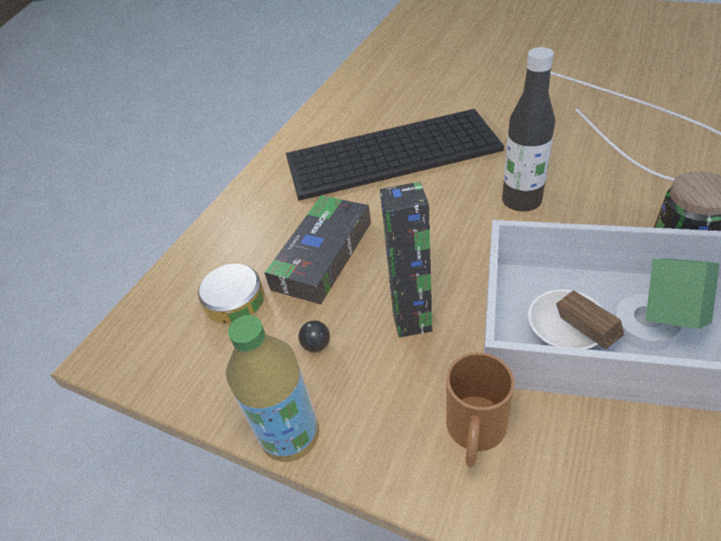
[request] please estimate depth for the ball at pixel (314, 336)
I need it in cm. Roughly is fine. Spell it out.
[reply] sixty-six centimetres
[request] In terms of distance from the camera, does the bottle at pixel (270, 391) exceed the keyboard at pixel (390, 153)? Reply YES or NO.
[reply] NO
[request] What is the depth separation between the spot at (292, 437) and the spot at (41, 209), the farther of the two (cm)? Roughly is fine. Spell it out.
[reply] one hundred fifty-five centimetres
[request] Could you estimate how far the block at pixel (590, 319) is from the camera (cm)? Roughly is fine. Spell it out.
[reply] sixty-one centimetres
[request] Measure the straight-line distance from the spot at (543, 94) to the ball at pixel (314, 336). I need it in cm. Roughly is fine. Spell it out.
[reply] forty-two centimetres
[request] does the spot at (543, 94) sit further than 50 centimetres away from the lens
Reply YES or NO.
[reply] YES
